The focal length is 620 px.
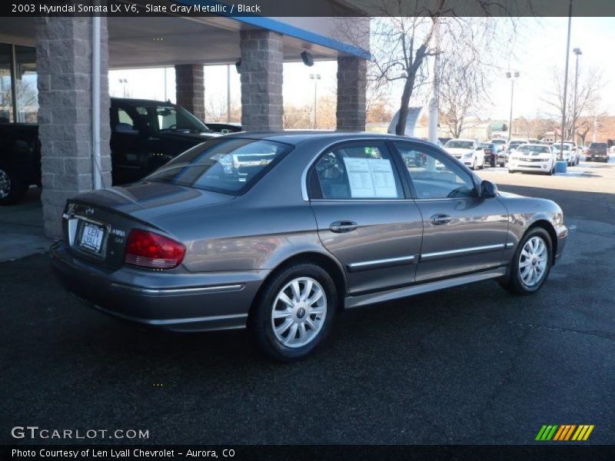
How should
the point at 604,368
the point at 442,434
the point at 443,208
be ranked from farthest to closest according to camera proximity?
the point at 443,208 > the point at 604,368 > the point at 442,434

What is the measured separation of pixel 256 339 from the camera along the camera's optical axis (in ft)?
13.6

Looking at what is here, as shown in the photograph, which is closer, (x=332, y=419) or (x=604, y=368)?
(x=332, y=419)

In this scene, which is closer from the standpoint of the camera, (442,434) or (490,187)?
(442,434)

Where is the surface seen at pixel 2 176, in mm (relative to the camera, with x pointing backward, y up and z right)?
(-10883, 944, -5311)

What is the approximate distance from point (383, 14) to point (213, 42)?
4.12m

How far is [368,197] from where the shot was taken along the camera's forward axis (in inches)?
190

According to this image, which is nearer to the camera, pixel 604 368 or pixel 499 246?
pixel 604 368

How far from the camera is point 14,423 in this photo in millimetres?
3371

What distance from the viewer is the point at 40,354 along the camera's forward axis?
4375 mm

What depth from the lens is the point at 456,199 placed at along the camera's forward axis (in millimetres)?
5414

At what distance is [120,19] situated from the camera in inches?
460

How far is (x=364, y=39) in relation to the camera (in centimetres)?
1548

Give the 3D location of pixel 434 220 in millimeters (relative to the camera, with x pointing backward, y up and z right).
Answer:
(-5113, 85, 1041)

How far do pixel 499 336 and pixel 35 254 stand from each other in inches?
210

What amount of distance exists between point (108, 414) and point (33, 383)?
28.1 inches

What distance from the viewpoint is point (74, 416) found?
348 centimetres

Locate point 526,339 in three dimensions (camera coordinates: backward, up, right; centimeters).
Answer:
(-499, -87, 175)

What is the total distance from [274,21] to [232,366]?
8740mm

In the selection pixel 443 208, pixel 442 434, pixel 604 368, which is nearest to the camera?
pixel 442 434

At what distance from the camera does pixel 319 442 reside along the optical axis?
130 inches

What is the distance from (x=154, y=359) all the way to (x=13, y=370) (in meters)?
0.90

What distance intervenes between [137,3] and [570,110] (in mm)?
59859
